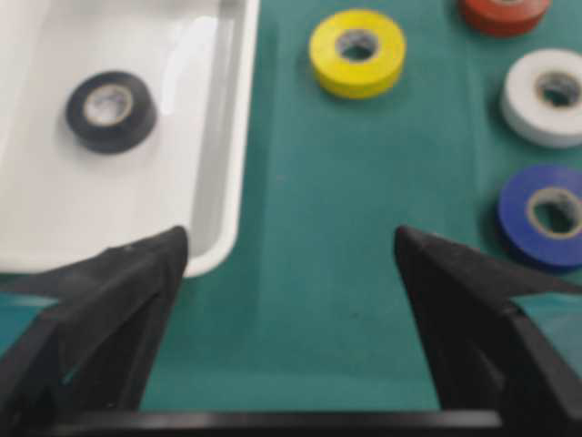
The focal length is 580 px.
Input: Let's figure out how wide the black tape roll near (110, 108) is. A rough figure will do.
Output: 6 cm
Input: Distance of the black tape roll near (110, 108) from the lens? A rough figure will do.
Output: 47 cm
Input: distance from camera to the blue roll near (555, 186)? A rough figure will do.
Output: 40 cm
